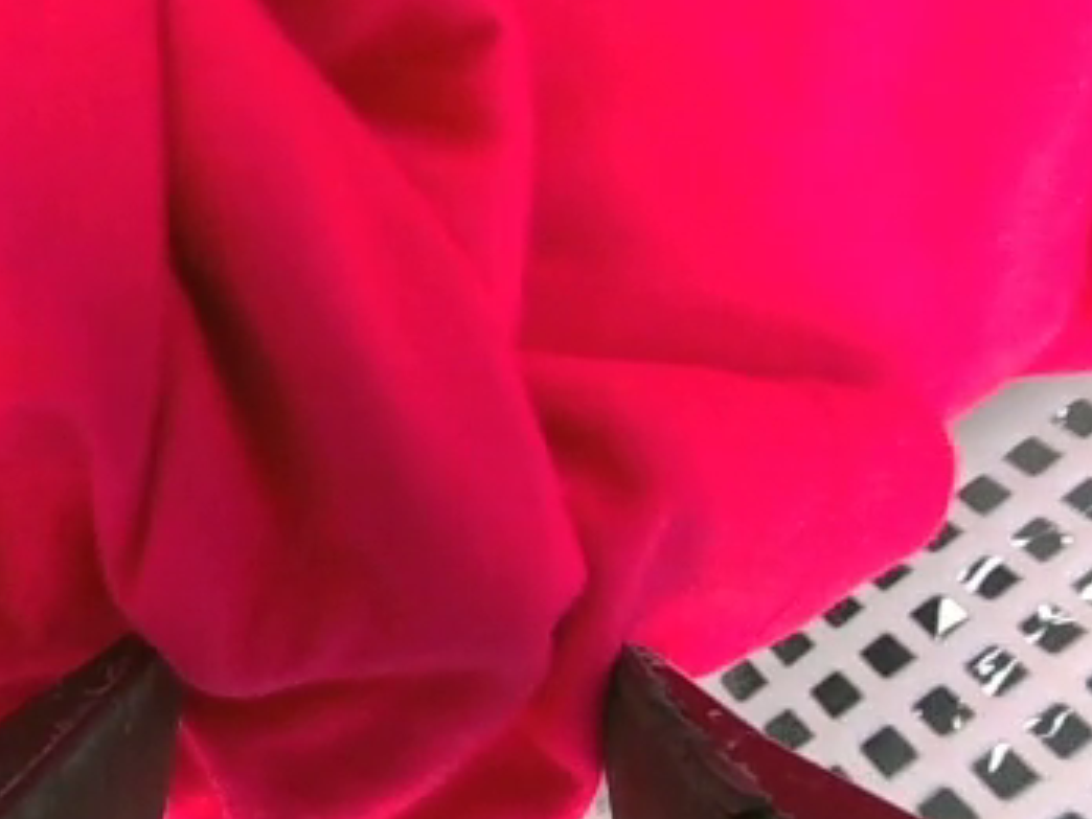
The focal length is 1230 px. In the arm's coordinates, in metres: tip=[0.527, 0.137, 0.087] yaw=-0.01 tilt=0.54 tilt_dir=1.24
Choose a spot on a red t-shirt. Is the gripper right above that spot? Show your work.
Red t-shirt: pixel (337, 214)
Spot straight below the gripper: (384, 666)
Gap right in the picture ≈ -0.009 m
Gap up in the picture ≈ 0.056 m
Picture right, in the arm's axes = (cos(yaw), sin(yaw)) = (cos(-0.01), sin(-0.01)) = (1.000, -0.010)
Picture up, in the arm's axes = (-sin(yaw), cos(yaw)) = (0.010, 1.000)
Move = gap right × picture right + gap up × picture up = -0.009 × (1.000, -0.010) + 0.056 × (0.010, 1.000) = (-0.008, 0.056) m
Goal = tip + move = (0.527, 0.137) + (-0.008, 0.056) = (0.519, 0.193) m
Length of the move = √((-0.008)² + 0.056²) = 0.057 m
Lined up (within 0.02 m)? 0.057 ≥ 0.02, so no
